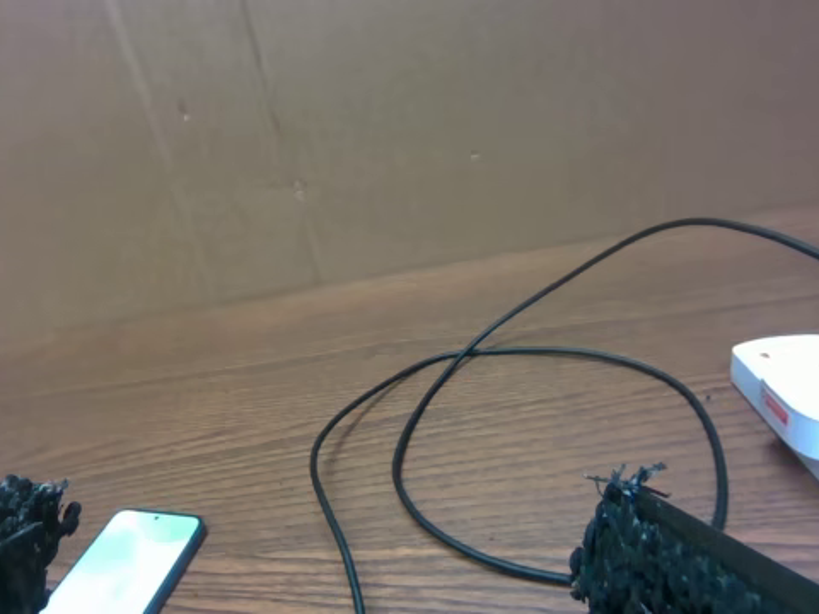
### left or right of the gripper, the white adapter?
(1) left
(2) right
(2) right

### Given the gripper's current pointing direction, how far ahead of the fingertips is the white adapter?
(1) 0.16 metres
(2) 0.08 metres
(1) 0.16 metres

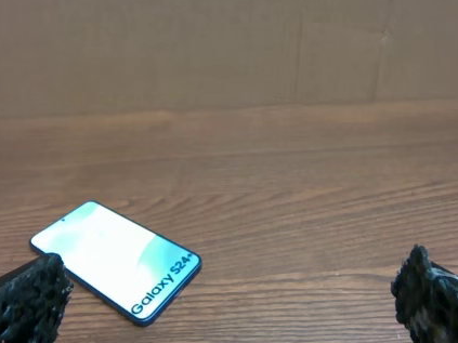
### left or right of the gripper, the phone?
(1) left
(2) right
(1) left

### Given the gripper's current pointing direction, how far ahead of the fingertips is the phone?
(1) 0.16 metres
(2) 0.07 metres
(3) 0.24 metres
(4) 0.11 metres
(1) 0.16 metres

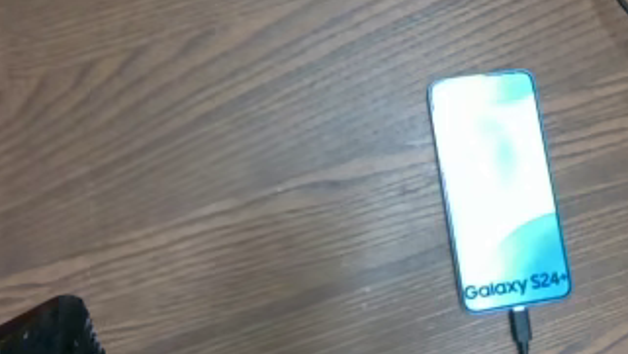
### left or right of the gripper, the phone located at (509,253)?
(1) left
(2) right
(2) right

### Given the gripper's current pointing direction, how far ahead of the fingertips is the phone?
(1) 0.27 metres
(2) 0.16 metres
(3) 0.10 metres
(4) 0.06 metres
(1) 0.27 metres

